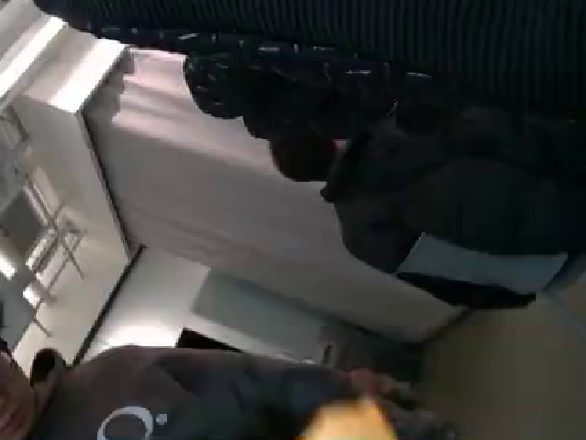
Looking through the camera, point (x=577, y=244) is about 107.4 centimeters away.
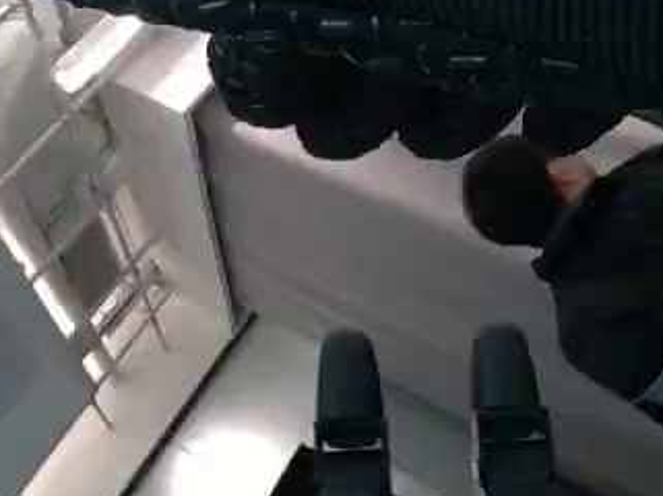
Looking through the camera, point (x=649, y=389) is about 130.9 centimeters away.
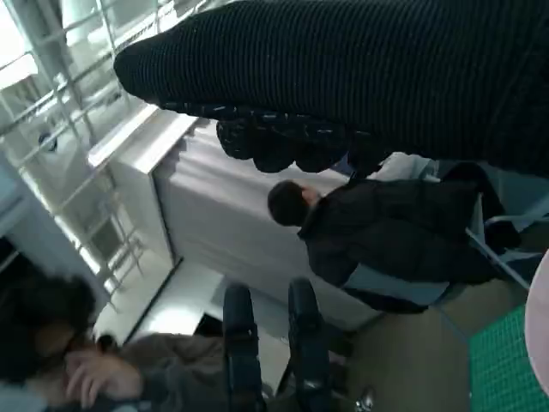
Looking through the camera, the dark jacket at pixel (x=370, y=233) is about 115.5 centimeters away.
